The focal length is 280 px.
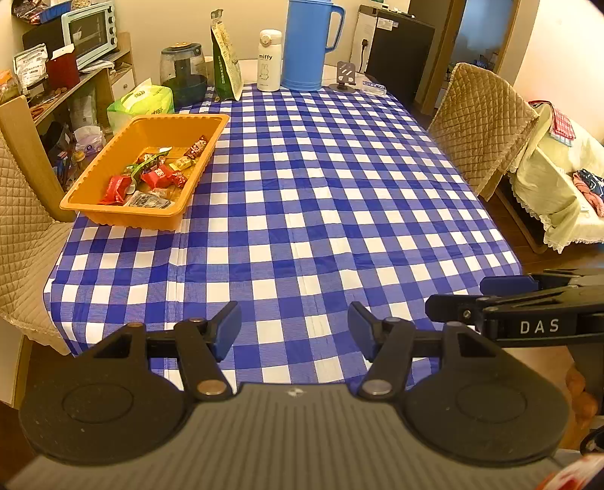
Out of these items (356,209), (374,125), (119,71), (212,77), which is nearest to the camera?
(356,209)

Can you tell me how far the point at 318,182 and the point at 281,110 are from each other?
0.949 feet

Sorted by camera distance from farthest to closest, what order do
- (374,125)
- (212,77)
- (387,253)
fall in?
(212,77) > (374,125) > (387,253)

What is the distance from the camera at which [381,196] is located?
18.57 inches

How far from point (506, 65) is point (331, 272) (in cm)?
230.4

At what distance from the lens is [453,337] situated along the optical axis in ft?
0.25

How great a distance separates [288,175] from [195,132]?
203 mm

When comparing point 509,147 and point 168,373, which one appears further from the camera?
point 509,147

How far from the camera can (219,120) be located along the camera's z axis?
0.48 m

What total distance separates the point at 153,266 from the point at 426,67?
3.21 meters

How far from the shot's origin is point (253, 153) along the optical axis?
514 mm

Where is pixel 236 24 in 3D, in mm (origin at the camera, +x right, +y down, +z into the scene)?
(-294, -1085, 1101)

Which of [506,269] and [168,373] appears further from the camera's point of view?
[506,269]

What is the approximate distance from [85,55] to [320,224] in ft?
4.27

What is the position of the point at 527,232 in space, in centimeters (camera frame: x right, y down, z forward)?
(168.1, -4.5, 152.2)

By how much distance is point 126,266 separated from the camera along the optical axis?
1.086 ft

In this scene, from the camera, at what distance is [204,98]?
26.42 inches

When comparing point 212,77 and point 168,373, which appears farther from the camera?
point 212,77

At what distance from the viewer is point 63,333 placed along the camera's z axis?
27.2 centimetres

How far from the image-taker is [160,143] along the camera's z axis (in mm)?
503

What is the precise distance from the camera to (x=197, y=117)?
1.559 feet

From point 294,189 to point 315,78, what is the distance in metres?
0.49

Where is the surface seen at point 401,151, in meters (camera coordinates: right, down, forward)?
(0.240, -0.198, 0.585)
